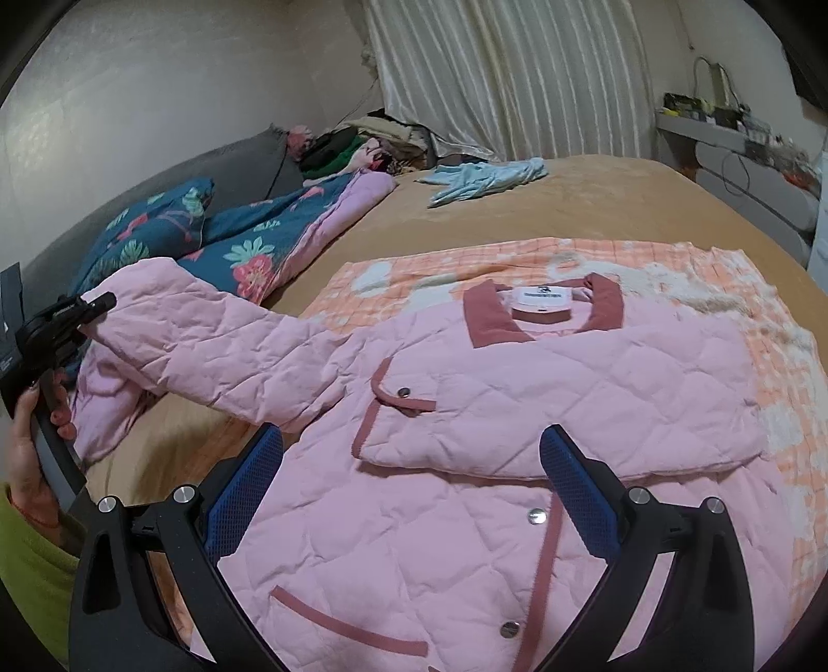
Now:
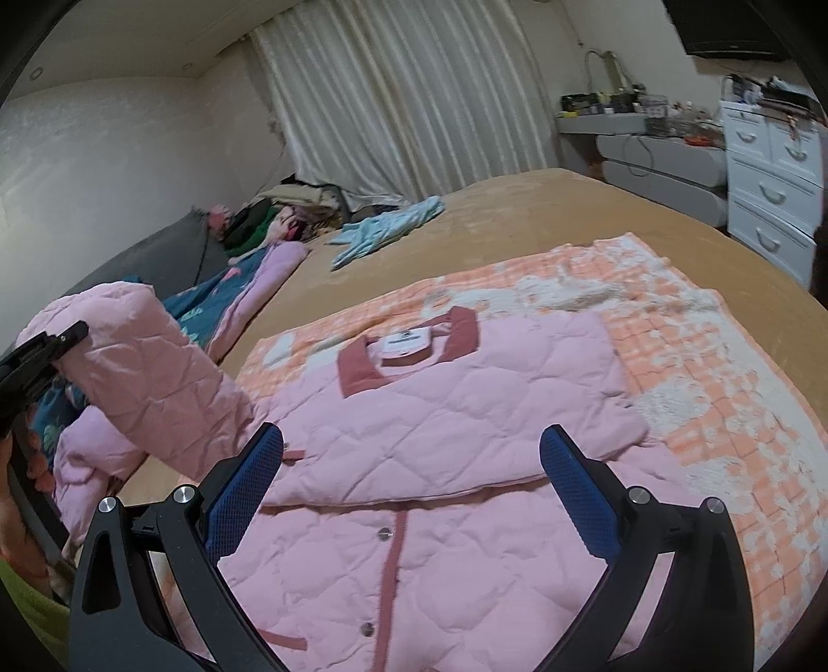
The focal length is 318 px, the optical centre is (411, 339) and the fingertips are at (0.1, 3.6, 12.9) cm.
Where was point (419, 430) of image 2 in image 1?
[587, 401]
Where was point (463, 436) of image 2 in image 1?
[634, 415]
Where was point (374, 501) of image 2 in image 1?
[535, 477]
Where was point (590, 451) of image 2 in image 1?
[734, 453]
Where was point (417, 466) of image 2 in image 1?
[590, 440]
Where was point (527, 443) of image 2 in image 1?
[689, 435]
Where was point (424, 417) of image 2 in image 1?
[590, 387]
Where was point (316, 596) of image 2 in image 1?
[446, 588]
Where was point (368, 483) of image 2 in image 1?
[531, 454]
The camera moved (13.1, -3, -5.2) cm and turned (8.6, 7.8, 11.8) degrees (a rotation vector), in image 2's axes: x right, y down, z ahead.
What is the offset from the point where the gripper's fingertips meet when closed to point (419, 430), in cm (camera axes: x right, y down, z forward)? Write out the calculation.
In image 1: (587, 401)
Lens distortion: too large to triangulate
Depth by eye ≈ 30.8 cm
Right of the camera ≈ 0.8 cm
Down from the camera ≈ 9.2 cm
From the fingertips = (right, down, depth) - fingertips = (0.8, 9.2, 30.8) - (0.1, 3.6, 12.9) = (0.7, 5.6, 17.9) cm
Between the fingers? no
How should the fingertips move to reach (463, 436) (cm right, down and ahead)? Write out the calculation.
In image 1: (634, 415)
Lens distortion: too large to triangulate
Depth by eye ≈ 28.8 cm
Right of the camera ≈ 4.9 cm
Down from the camera ≈ 9.2 cm
From the fingertips = (right, down, depth) - fingertips = (4.9, 9.2, 28.8) - (0.1, 3.6, 12.9) = (4.8, 5.6, 15.9) cm
Between the fingers? no
